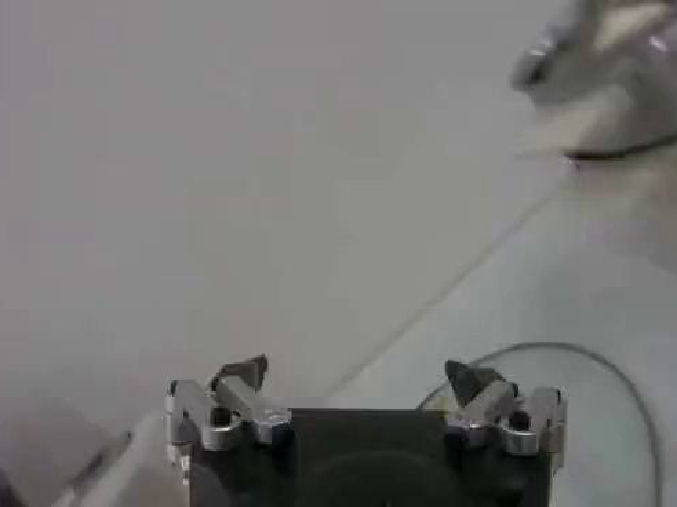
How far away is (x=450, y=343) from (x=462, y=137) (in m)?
0.297

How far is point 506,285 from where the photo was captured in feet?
1.963

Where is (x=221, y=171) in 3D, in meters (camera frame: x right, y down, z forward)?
(-0.172, -0.120, 0.667)

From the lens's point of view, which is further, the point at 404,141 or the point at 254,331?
the point at 254,331

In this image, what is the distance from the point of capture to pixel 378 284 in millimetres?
721

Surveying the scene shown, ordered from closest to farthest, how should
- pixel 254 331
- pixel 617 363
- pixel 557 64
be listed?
pixel 617 363
pixel 557 64
pixel 254 331

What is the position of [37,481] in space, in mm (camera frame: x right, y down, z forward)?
(-535, 406, 799)

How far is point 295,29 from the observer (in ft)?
2.027

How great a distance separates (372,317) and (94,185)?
46.8 centimetres

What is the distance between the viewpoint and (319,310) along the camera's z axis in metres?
0.730

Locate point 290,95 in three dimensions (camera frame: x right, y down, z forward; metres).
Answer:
(-0.068, -0.223, 0.642)

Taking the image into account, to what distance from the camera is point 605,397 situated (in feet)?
1.200

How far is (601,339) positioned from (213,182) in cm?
53.0

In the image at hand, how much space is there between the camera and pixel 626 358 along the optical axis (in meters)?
0.378

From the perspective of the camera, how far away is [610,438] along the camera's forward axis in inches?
13.36

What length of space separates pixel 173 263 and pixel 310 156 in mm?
270

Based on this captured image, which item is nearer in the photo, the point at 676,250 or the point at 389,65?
the point at 676,250

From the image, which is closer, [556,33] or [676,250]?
[676,250]

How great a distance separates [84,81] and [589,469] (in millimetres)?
730

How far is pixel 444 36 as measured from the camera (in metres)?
0.626

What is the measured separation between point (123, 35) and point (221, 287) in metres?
0.380

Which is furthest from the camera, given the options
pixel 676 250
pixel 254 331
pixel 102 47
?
pixel 254 331

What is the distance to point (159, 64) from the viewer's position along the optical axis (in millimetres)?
623
